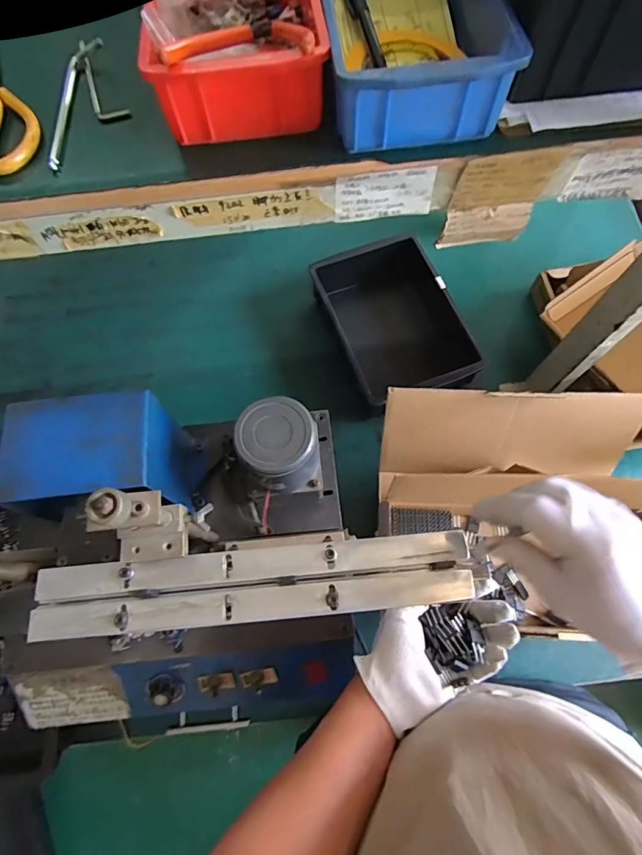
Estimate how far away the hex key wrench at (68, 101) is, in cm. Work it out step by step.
Edge pixels: (93, 38), (49, 169)
Real span parallel to the image plane ≈ 11.8 cm
Span in pixels = √((93 − 49)² + (169 − 38)²) = 138 px
Focal length ≈ 440 px
Depth = focal length × real span / span in pixels = 440 × 11.8 / 138 = 37.6 cm
